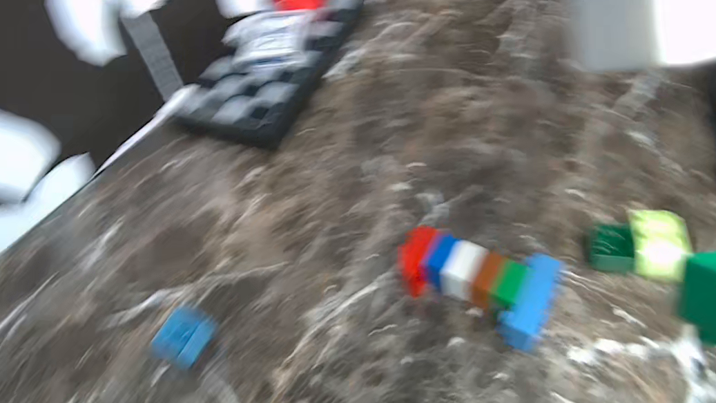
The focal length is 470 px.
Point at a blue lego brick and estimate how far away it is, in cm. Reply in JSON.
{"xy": [522, 321], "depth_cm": 33.3}
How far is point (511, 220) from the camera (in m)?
0.425
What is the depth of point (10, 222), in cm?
51.6
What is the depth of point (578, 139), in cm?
47.5
